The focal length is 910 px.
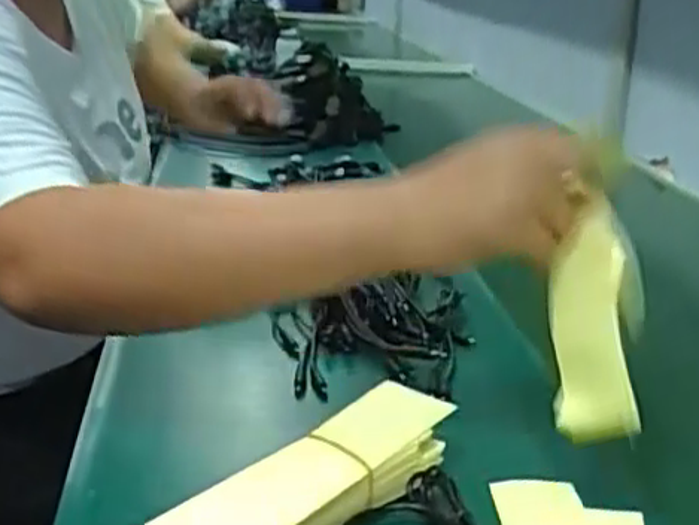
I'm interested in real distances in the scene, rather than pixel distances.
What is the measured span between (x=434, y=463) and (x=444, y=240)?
0.160m

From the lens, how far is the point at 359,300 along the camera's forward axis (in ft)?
2.452

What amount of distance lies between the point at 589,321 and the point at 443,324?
250mm

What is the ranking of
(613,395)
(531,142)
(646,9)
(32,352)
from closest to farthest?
(613,395)
(531,142)
(32,352)
(646,9)

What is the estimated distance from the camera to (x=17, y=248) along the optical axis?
1.984 feet

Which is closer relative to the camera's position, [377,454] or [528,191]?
[377,454]

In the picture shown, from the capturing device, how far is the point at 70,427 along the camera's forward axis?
0.903 m

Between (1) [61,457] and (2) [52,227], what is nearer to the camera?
(2) [52,227]

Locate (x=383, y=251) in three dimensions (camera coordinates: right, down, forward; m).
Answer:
(0.024, -0.008, 0.643)

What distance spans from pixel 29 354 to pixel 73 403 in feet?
0.220

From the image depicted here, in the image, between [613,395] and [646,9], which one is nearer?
[613,395]

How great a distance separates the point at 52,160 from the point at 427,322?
1.090 ft

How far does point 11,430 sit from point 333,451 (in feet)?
1.770

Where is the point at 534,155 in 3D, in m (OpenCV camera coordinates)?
(0.119, -0.069, 0.587)

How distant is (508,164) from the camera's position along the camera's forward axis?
23.29 inches

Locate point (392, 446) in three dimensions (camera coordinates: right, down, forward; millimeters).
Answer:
(25, 107, 526)

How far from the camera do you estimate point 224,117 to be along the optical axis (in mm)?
1034

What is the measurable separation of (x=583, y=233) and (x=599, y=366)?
78 mm

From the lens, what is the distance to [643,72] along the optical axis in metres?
1.612

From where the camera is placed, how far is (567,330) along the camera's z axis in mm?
528

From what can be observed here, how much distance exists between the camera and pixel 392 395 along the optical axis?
1.863 feet

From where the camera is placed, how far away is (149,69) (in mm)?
1187

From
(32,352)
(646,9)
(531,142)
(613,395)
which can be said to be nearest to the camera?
(613,395)
